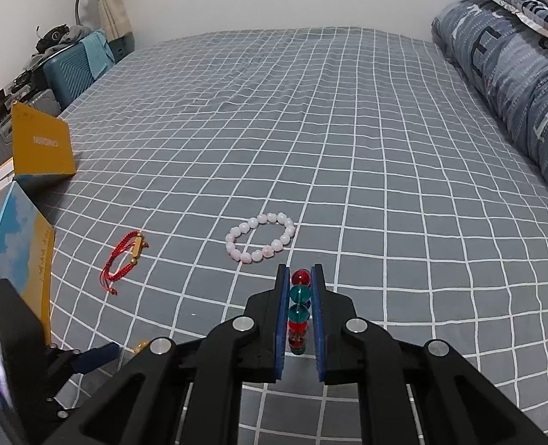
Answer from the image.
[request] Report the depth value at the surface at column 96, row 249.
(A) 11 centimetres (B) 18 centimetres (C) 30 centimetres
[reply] (C)
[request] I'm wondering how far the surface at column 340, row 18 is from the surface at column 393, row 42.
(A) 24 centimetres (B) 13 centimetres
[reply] (A)
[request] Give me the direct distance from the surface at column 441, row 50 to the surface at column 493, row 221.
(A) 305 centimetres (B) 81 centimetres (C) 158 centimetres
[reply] (B)
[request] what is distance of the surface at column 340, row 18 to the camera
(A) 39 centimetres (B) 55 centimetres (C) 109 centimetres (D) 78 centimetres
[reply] (D)
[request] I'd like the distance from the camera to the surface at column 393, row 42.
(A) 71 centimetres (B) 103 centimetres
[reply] (A)
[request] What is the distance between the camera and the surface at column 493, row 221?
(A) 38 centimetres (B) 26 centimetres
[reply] (B)
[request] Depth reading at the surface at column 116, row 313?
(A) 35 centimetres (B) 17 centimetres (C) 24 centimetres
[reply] (C)
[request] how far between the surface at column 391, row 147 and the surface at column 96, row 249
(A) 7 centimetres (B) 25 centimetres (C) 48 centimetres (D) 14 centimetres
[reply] (C)
